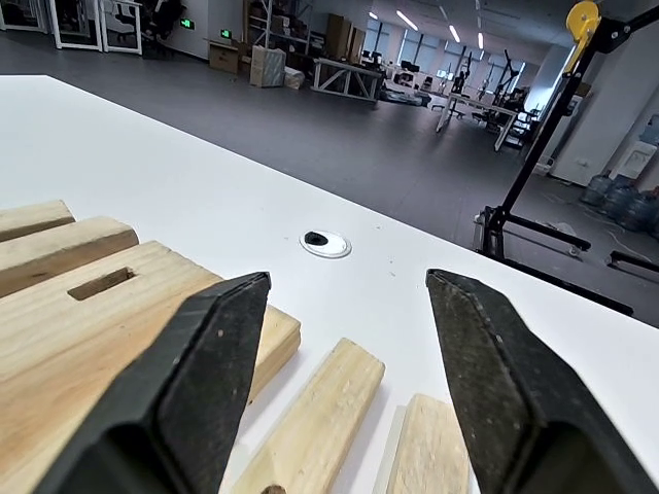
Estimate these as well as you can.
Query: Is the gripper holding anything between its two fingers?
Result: No, the gripper's fingers are open and nothing is held between them.
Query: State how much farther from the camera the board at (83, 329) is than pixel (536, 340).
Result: 4.2 inches
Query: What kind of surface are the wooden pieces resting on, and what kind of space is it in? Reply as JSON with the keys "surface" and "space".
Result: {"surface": "white tabletop", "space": "large indoor workspace"}
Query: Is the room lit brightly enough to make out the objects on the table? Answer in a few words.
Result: Yes, it's well lit.
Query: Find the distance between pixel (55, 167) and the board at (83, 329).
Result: 12.2 inches
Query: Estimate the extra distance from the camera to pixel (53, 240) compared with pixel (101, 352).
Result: 2.6 inches
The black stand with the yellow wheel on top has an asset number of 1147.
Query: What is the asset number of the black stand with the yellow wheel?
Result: Asset number 1147
